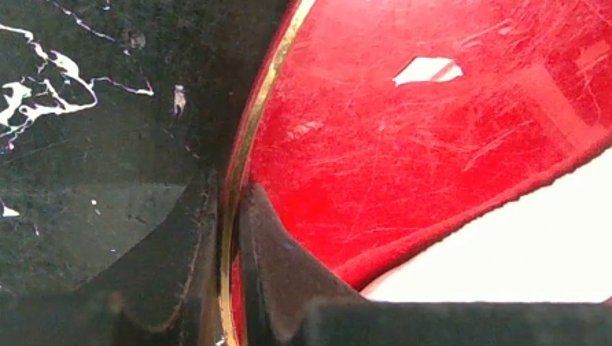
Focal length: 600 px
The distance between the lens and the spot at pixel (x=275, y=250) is 3.9 in.
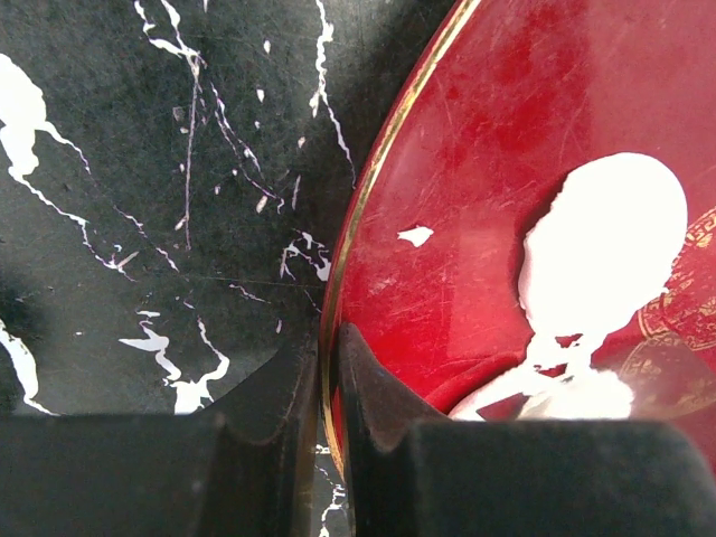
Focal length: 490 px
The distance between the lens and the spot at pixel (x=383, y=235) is 5.2 in.
